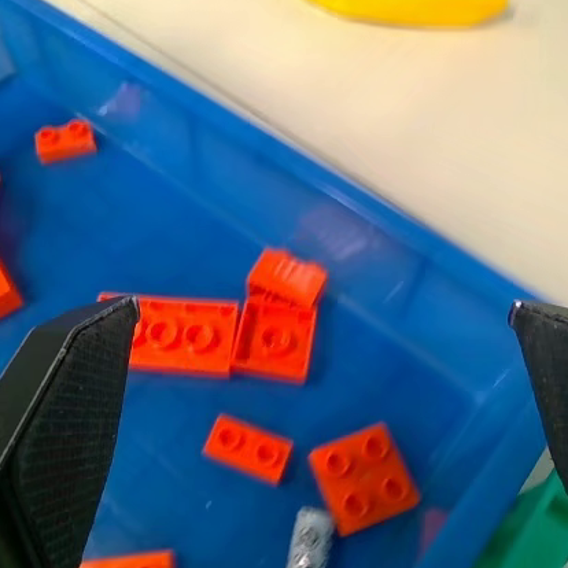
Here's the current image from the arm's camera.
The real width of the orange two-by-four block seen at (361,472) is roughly 3.0 centimetres.
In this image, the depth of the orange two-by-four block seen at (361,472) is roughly 18.5 centimetres.
